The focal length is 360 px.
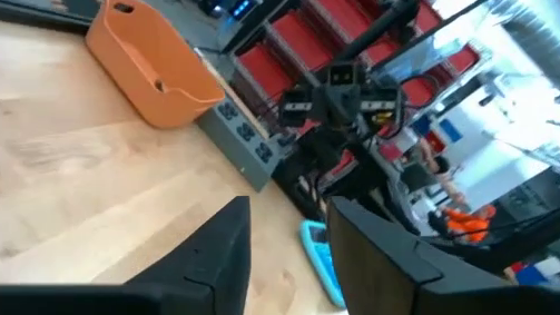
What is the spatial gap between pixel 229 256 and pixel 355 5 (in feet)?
8.235

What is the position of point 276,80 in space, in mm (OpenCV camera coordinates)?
(-28, -546, 2562)

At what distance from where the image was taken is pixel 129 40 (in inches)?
22.65

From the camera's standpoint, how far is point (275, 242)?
1.904 feet

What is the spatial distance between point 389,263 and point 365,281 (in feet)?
0.043

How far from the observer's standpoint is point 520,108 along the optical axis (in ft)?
14.270

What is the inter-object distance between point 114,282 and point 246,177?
350 millimetres

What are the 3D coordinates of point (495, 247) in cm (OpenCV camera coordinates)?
(39.2, 16.4, 68.4)

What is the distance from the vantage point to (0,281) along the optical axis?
226mm

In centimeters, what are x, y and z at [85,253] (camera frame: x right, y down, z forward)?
(-16.3, 8.0, 29.1)

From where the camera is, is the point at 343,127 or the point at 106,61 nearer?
the point at 106,61

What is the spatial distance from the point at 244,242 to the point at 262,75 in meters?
2.562

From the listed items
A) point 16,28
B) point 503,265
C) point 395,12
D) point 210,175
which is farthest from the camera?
point 395,12

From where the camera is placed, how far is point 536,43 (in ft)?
12.060

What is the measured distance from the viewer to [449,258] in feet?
0.225

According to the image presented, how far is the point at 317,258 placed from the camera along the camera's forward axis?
2.050ft

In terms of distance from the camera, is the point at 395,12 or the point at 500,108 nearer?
the point at 395,12

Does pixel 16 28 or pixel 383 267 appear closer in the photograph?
pixel 383 267

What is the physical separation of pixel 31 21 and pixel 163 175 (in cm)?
24.6

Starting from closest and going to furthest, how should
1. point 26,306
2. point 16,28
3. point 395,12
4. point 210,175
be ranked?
1. point 26,306
2. point 16,28
3. point 210,175
4. point 395,12

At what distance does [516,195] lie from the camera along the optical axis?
13.918ft

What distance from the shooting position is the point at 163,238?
0.377 metres

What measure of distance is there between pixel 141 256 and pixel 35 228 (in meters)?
0.099
